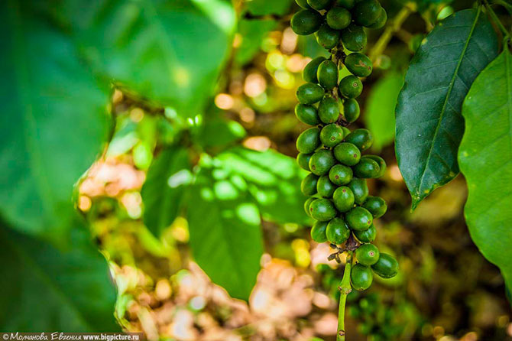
- What's the range from the camera to pixel <19, 157>?
[1] 28.3 cm [2] 17.8 cm [3] 11.2 cm
- [2] 17.8 cm
- I want to know how far the leaf midrib located at <446, 103> is from the camera.
[1] 5.5 cm [2] 11.8 cm [3] 25.2 cm
- [3] 25.2 cm
- If you measured straight from the leaf midrib located at <446, 103> to pixel <8, 143> with a ruler, what would you get?
[1] 27.9 cm [2] 19.0 cm [3] 12.9 cm [4] 40.9 cm
- [2] 19.0 cm
- What's the camera's distance to the green coffee cherry located at <306, 21>?
[1] 49.0 cm [2] 179.3 cm [3] 93.8 cm [4] 25.6 cm
- [4] 25.6 cm
- Which of these two is further from the camera: pixel <220, 34>, the green leaf located at <439, 99>?
[1] pixel <220, 34> [2] the green leaf located at <439, 99>
- [2] the green leaf located at <439, 99>
- The green leaf located at <439, 99> to the green coffee cherry located at <306, 21>, how far?
[1] 4.2 cm [2] 7.3 cm
- [2] 7.3 cm
- What's the range from the camera to pixel <204, 50>?
[1] 18.0 cm [2] 31.6 cm
- [1] 18.0 cm
- the depth at pixel <8, 143>?
[1] 31.7 cm [2] 17.8 cm
- [2] 17.8 cm
